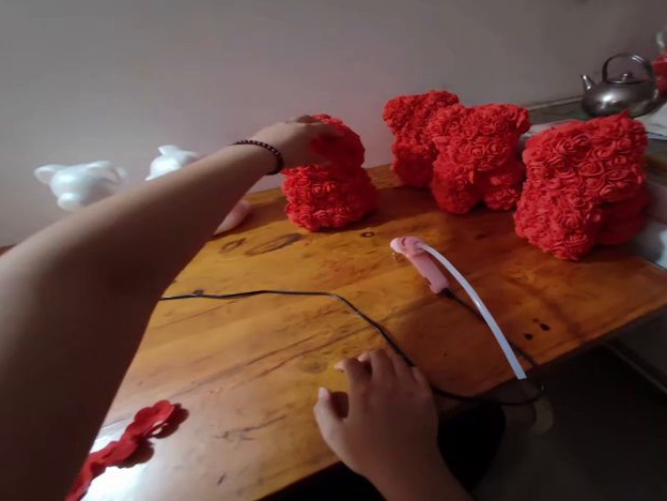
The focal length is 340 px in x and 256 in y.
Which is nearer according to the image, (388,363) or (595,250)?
(388,363)

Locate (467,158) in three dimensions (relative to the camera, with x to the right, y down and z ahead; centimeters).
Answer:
(20.9, -19.3, 48.9)

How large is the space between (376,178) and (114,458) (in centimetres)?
67.5

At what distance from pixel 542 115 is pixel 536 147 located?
481 mm

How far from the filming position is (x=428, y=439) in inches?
12.25

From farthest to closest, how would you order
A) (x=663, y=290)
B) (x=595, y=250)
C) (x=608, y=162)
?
(x=595, y=250)
(x=663, y=290)
(x=608, y=162)

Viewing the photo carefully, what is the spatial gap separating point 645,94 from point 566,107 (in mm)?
185

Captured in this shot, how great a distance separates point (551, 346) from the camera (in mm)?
347

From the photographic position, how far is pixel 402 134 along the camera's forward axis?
0.614m

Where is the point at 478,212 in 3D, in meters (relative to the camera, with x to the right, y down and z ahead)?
(0.264, -0.093, 0.574)

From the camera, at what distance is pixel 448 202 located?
1.860ft

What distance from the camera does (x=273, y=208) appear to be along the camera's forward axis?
742mm

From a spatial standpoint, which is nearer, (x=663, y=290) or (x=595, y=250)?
(x=663, y=290)

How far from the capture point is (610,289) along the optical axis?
0.383 m

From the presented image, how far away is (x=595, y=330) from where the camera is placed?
1.128 feet

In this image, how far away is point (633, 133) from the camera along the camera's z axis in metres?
0.322

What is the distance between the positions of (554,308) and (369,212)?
383 mm

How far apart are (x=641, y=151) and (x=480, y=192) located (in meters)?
0.253

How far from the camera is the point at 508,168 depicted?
50.3 centimetres

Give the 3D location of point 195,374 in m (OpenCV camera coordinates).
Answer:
(-0.147, 0.181, 0.448)

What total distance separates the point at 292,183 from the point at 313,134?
0.471 ft

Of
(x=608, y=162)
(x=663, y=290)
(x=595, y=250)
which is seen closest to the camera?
(x=608, y=162)

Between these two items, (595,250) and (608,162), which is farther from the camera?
(595,250)
